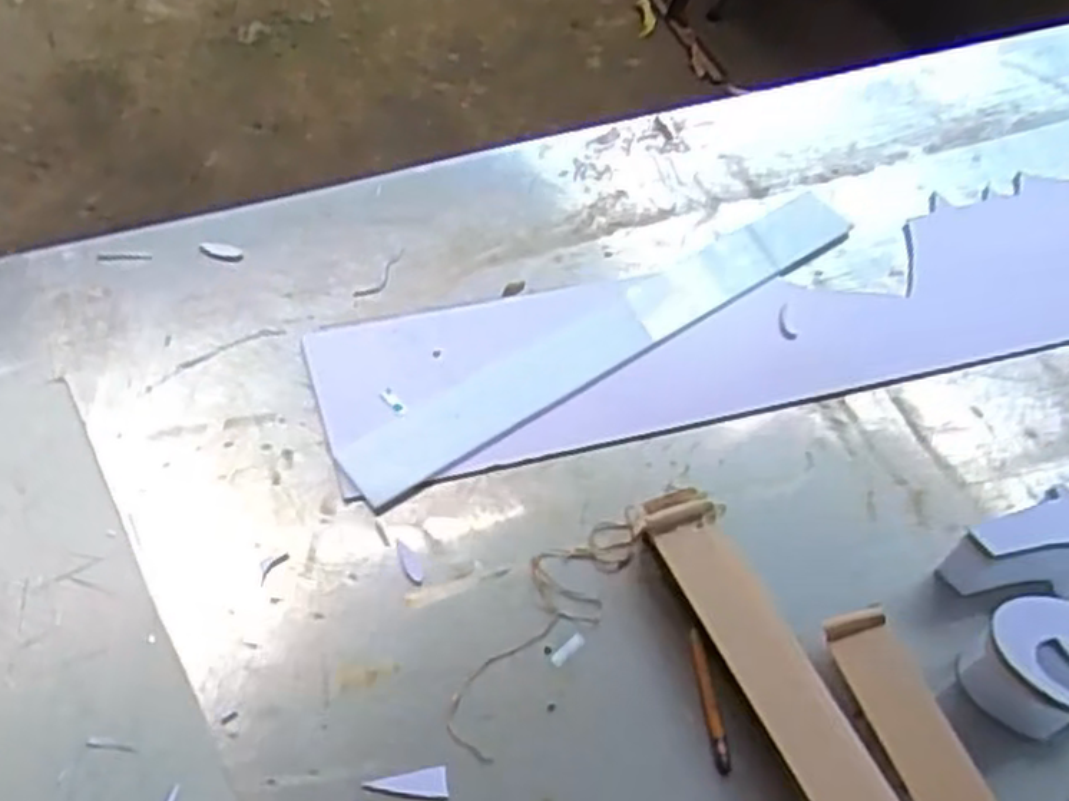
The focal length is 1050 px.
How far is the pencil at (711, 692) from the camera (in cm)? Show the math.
Edge pixels: (692, 628), (726, 776)
Real size across the line of sight ≈ 8.8 cm
Apparent size = √((726 − 692)² + (776 − 628)²) = 152 px
Depth = focal length × real size / apparent size = 1050 × 8.8 / 152 = 60.8 cm
